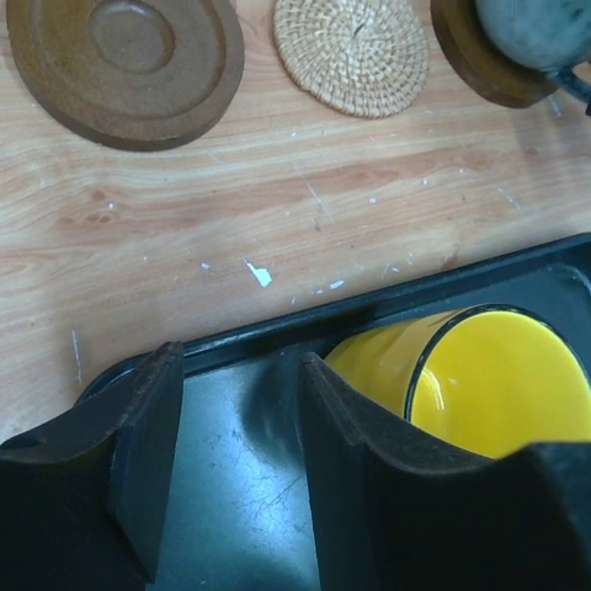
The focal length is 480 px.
To slide the dark brown coaster near x=480, y=68 toward the centre of the photo, which side of it should you push on, left or right? Answer in JSON.
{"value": "right"}

If this photo were printed mirror-reversed across a two-page spread, which page would the dark brown coaster near x=480, y=68 be on, left or right? Answer in JSON.
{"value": "left"}

